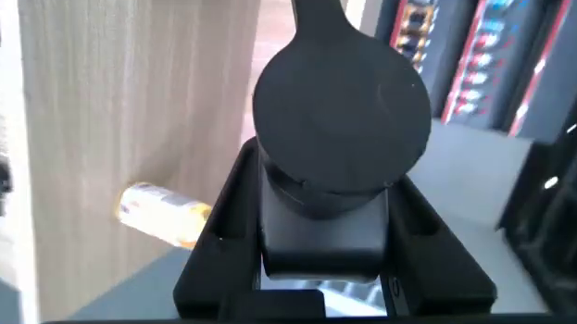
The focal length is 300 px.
Between the spot at pixel (41, 47) and the spot at pixel (169, 136), the one that lies farther from the camera is the spot at pixel (169, 136).
Measured in 3D, the distance from the spot at pixel (169, 136) to the spot at pixel (41, 47) is 9.3 inches.
The spot at pixel (156, 114) sits 19.0 inches from the camera.
